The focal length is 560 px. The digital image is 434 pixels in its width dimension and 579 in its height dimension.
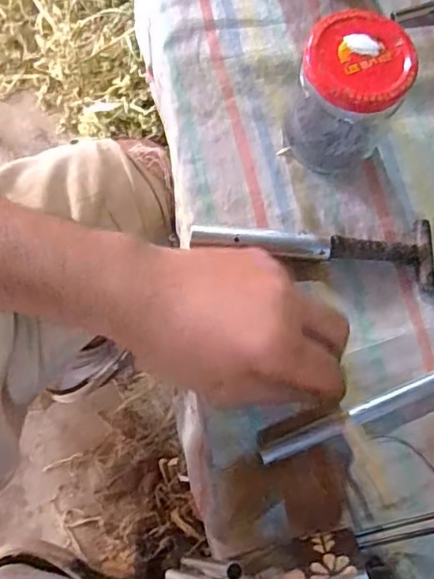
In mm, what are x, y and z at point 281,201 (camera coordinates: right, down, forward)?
(44, -61, 380)

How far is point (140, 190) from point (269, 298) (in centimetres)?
19.3

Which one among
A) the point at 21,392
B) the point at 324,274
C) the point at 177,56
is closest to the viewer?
the point at 324,274

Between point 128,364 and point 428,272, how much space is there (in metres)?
0.604

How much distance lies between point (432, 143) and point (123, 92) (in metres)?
0.643

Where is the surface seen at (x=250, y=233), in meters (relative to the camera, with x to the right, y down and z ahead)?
(0.022, -0.036, 0.357)

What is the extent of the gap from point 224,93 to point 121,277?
0.187 m

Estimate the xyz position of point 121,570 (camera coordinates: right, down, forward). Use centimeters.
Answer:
(-12.8, 37.4, 79.0)

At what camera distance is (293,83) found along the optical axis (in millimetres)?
402

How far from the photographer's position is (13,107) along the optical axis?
99.8 centimetres

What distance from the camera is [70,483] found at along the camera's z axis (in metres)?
0.843

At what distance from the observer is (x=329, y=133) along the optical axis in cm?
36.5

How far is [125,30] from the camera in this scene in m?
0.868

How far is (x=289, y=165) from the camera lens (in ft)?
1.279

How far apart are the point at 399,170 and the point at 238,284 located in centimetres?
17.9

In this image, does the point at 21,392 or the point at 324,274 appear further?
the point at 21,392

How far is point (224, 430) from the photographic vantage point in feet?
1.123

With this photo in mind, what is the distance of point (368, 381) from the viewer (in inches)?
13.84

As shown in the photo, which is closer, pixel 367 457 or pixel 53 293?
pixel 53 293

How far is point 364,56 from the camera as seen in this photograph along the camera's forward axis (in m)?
0.306

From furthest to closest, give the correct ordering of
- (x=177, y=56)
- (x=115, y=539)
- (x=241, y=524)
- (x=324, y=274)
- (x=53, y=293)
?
1. (x=115, y=539)
2. (x=177, y=56)
3. (x=324, y=274)
4. (x=241, y=524)
5. (x=53, y=293)

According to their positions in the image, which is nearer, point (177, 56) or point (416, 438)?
point (416, 438)

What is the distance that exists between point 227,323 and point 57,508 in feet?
2.227
